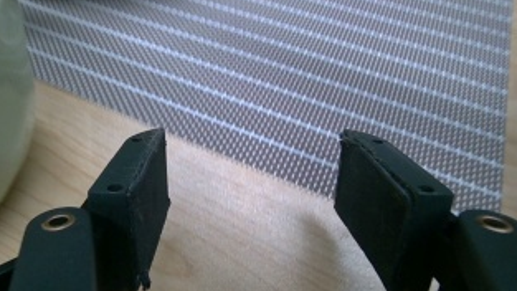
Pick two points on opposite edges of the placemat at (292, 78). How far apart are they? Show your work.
Actual size ≈ 19.7 cm
Edges: (40, 78), (507, 78)
Size in pixels = 507 - 40 = 467 px
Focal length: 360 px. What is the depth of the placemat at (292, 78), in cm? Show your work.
Distance from the camera = focal length * actual size / size in pixels = 360 * 19.7 / 467 = 15.2 cm
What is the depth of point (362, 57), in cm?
15.7
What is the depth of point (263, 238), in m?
0.114
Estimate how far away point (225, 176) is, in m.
0.126
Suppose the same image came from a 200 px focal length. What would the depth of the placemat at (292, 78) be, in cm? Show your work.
Distance from the camera = focal length * actual size / size in pixels = 200 * 19.7 / 467 = 8.4 cm
